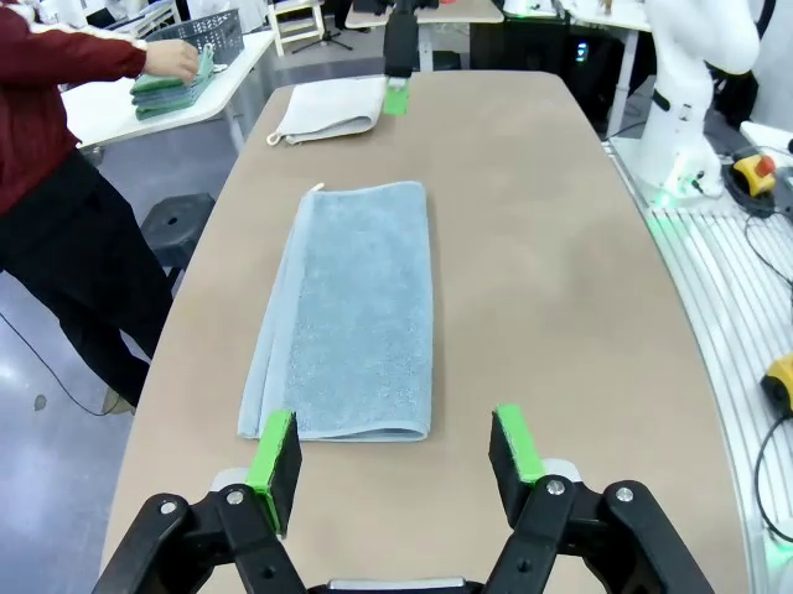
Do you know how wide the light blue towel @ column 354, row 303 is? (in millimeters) 182 mm
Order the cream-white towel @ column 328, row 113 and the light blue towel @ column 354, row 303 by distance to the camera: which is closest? The light blue towel
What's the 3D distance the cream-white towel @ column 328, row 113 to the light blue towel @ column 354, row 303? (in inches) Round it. 16 in
